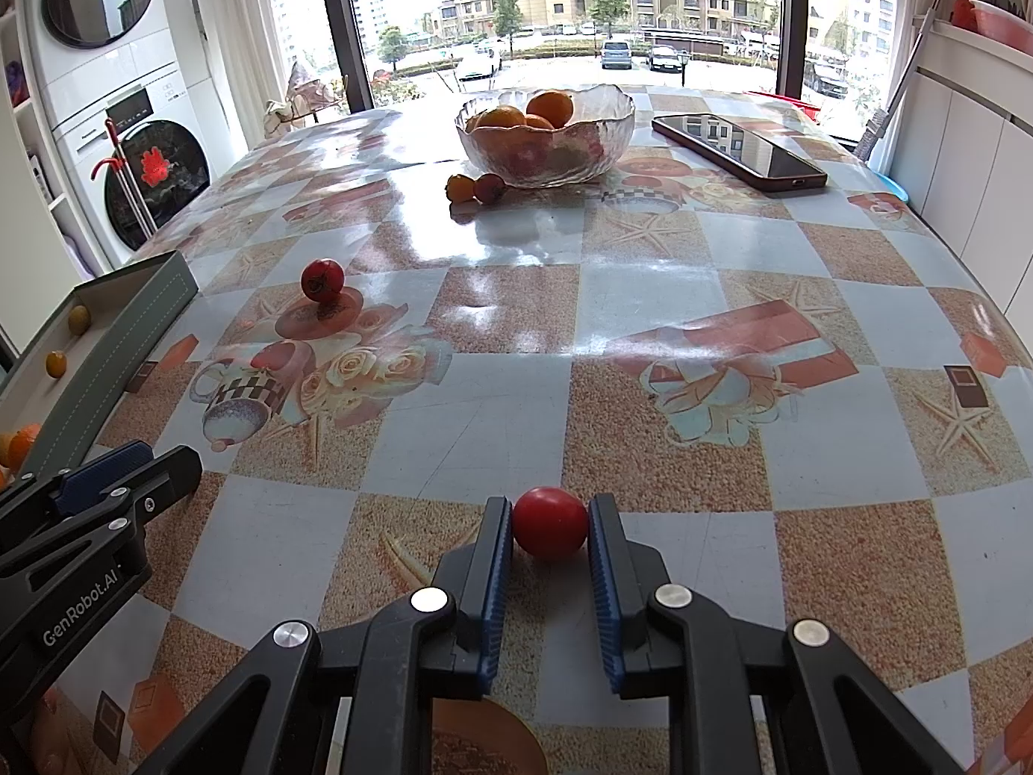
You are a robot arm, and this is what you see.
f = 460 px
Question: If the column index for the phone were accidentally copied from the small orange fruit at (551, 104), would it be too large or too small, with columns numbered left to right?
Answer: too small

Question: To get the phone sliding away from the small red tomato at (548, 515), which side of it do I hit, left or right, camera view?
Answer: left

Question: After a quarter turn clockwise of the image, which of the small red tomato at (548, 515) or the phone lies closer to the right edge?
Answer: the phone

